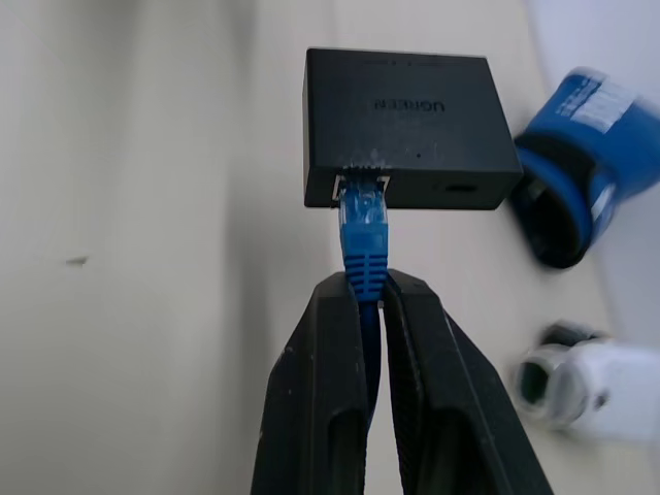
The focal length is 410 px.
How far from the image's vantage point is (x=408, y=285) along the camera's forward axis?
86mm

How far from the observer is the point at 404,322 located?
0.072 metres

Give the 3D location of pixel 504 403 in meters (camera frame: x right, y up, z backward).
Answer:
(0.027, -0.024, -0.062)

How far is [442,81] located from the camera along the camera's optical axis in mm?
116

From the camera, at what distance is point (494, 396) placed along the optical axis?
0.062 m

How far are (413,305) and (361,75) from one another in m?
0.067

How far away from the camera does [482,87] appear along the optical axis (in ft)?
0.389

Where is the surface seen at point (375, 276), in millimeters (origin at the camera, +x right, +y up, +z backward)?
(11, -7, -91)

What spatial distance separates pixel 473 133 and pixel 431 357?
69 millimetres

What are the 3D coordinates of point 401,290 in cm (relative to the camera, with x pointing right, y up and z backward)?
(1.5, -0.9, -8.2)

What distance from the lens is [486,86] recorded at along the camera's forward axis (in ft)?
0.391

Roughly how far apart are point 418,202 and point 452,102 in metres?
0.030

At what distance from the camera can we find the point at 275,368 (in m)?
0.073

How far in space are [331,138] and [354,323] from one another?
0.049 meters

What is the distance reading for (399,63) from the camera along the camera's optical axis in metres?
0.116

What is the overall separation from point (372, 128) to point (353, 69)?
23 mm

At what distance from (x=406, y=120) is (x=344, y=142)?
0.061 ft

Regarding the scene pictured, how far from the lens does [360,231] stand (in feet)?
0.307
